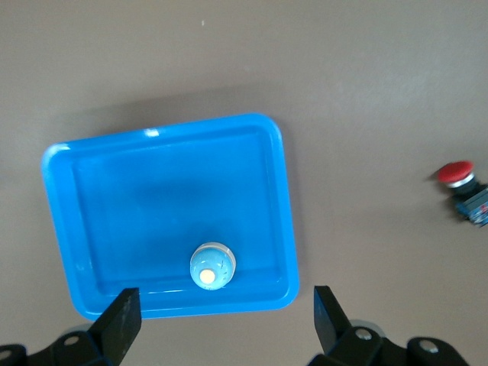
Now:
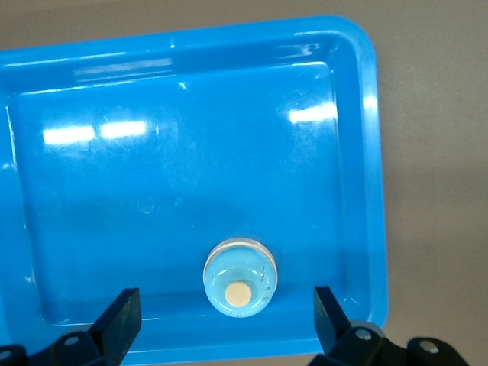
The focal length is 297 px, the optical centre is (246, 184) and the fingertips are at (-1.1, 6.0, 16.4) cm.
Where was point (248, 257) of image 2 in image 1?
[213, 255]
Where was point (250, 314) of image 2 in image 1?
[217, 288]
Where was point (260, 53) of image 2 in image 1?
[216, 133]
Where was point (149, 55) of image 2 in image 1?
[151, 138]
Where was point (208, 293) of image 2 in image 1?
[192, 275]
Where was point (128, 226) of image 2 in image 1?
[146, 235]
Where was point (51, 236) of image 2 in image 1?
[100, 241]
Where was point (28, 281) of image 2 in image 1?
[88, 268]
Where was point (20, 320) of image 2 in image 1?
[87, 291]
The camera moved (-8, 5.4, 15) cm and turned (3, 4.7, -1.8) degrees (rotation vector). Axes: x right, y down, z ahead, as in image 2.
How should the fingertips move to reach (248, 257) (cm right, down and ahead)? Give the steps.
Match in image 1: (213, 255)
Lens distortion: small
With the camera's turn undone = (213, 255) rotated by (-3, -4.7, 1.8) degrees = (185, 271)
Parallax in x = 185 − 248 = -63 px
Pixels from centre = 185 − 246 = -61 px
Depth = (focal length × move right − pixels from centre × move ahead) ÷ parallax = (297 × (-8) − (-61) × 15) ÷ (-63) = (-2376 − (-915)) ÷ (-63) = -1461 ÷ (-63) = 23.2 cm
Right of the camera = (x − centre x) × depth ÷ focal length = (248 − 246) × 23.2 ÷ 297 = 0.2 cm
Down from the camera = (y − centre y) × depth ÷ focal length = (257 − 184) × 23.2 ÷ 297 = 5.7 cm
From the fingertips = (right, down, depth) − fingertips = (0.2, 5.7, 23.2) − (-1.1, 6.0, 16.4) = (1.3, -0.3, 6.8) cm
Would closing now pinch that exact spot? no
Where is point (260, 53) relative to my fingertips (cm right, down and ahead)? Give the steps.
Match in image 1: (216, 133)
Lens distortion: small
With the camera's turn undone = (216, 133) rotated by (-3, -4.7, 1.8) degrees = (193, 147)
Parallax in y = 147 − 53 = 94 px
Pixels from centre = 147 − 184 = -37 px
Depth = (focal length × move down − pixels from centre × move ahead) ÷ parallax = (297 × 5.4 − (-37) × 15) ÷ 94 = (1603.8 − (-555)) ÷ 94 = 2158.8 ÷ 94 = 23.0 cm
Right of the camera = (x − centre x) × depth ÷ focal length = (260 − 246) × 23.0 ÷ 297 = 1.1 cm
Down from the camera = (y − centre y) × depth ÷ focal length = (53 − 184) × 23.0 ÷ 297 = -10.1 cm
From the fingertips = (right, down, depth) − fingertips = (1.1, -10.1, 23.0) − (-1.1, 6.0, 16.4) = (2.2, -16.1, 6.6) cm
Would closing now pinch that exact spot? no
